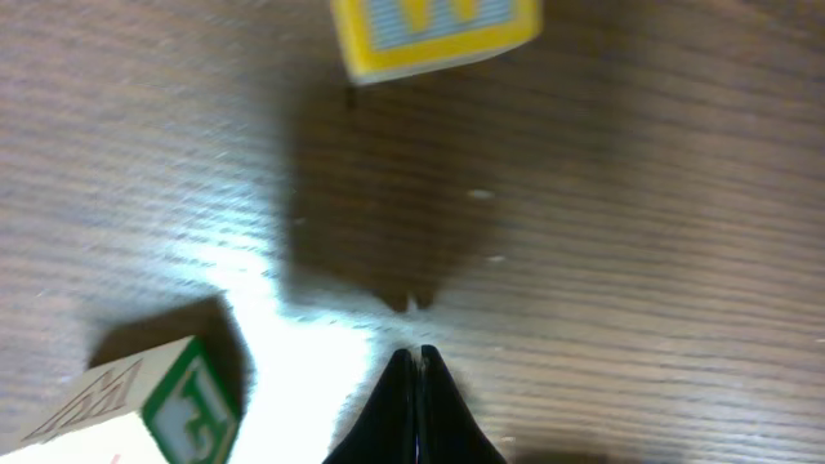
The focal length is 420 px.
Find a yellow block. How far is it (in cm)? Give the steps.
Position in the image: (407, 38)
Endpoints: (340, 41), (525, 41)
Apparent size = 525 - 340 = 185 px
True size: about 2.9 cm
Depth = focal length * true size / apparent size = 420 * 2.9 / 185 = 6.6 cm
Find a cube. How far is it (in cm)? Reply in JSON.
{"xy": [147, 411], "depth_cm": 8.2}
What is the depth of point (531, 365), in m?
0.12
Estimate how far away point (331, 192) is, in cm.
10.0
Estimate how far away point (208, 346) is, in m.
0.11
